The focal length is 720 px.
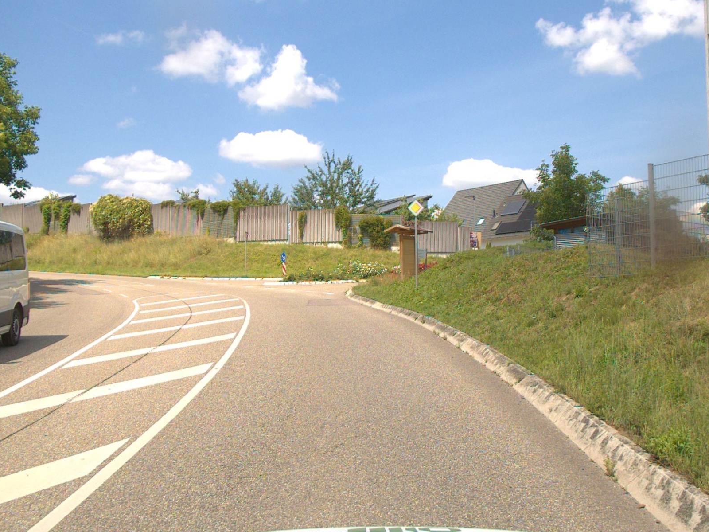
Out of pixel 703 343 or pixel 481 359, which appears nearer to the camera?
pixel 703 343

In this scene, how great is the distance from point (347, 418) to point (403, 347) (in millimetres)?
6108

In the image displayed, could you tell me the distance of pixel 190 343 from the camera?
14.5 m

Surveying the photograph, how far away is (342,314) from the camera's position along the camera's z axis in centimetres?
2184

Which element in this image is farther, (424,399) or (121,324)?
(121,324)

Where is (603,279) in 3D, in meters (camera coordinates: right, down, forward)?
(4.28, 0.21, 12.22)

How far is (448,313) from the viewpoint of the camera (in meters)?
17.2

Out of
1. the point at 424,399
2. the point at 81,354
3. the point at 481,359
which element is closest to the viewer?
the point at 424,399

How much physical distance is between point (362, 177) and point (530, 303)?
55.7 metres

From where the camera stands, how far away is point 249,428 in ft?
23.0

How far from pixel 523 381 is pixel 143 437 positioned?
4712mm

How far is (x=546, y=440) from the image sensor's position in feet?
21.3

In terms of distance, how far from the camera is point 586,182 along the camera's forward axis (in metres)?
43.5

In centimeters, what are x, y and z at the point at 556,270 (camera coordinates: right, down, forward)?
(432, 9, 1524)

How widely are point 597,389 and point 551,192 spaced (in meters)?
37.4

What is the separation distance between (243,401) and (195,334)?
8.48m

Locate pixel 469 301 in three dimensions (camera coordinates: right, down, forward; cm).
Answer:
(288, 84, 1790)

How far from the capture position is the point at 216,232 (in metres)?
65.8

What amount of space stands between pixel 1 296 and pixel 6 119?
32.4 m

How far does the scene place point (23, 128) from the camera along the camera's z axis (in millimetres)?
44195

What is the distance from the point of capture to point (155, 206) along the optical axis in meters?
72.2

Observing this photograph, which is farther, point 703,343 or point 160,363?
point 160,363

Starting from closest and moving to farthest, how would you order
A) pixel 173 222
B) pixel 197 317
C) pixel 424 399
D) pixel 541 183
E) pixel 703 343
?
pixel 703 343, pixel 424 399, pixel 197 317, pixel 541 183, pixel 173 222
